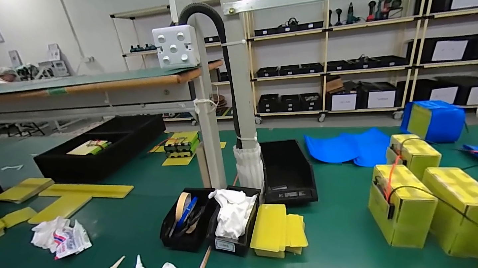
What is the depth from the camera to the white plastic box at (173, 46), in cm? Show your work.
Edges: (156, 49), (197, 44)
True span across the view ≈ 9.4 cm
Apparent span = √((197 - 156)² + (49 - 44)²) = 41 px
Focal length ≈ 210 px
Depth = focal length · true span / apparent span = 210 · 9.4 / 41 = 48.1 cm
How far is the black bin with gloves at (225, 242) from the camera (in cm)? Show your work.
Edges: (241, 187), (225, 252)
True span across the view ≈ 18.9 cm
Apparent span = √((241 - 225)² + (252 - 187)²) = 67 px
Depth = focal length · true span / apparent span = 210 · 18.9 / 67 = 59.2 cm
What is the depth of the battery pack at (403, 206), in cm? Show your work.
Edges: (401, 164), (401, 247)
True span across the view ≈ 21.1 cm
Apparent span = 247 - 164 = 83 px
Depth = focal length · true span / apparent span = 210 · 21.1 / 83 = 53.4 cm
